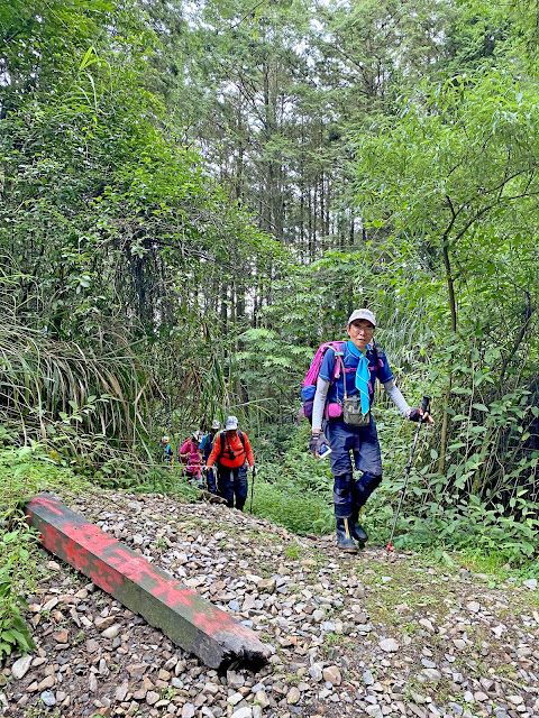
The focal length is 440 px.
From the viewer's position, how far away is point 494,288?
4.46 meters

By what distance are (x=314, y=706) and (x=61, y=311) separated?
5.19 metres

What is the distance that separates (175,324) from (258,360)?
5.66 metres

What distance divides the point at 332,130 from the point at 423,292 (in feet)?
40.8

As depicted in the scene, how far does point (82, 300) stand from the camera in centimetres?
561

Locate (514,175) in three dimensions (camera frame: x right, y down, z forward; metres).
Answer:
(2.29, -1.71, 4.12)

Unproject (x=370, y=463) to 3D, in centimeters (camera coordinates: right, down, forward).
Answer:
(88, 92, 385)

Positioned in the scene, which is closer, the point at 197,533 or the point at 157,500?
the point at 197,533

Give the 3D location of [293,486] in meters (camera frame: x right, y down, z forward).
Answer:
(0.45, 2.37, 8.23)

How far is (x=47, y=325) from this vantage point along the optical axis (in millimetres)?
5688

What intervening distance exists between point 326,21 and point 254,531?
53.7 ft

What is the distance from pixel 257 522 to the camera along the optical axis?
457cm

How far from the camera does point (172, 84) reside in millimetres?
9836

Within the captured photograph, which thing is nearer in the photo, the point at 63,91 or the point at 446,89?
the point at 446,89

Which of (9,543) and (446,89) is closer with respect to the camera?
(9,543)

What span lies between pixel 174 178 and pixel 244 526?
4681mm

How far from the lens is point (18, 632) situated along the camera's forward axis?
7.14 feet

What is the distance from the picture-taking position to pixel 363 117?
13641 millimetres

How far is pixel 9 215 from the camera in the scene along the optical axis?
5.78 metres

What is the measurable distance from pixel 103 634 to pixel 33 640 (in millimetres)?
336

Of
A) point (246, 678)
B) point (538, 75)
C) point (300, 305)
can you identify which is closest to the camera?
point (246, 678)

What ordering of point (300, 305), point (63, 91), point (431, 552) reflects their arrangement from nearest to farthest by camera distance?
point (431, 552)
point (63, 91)
point (300, 305)

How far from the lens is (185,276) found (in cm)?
667
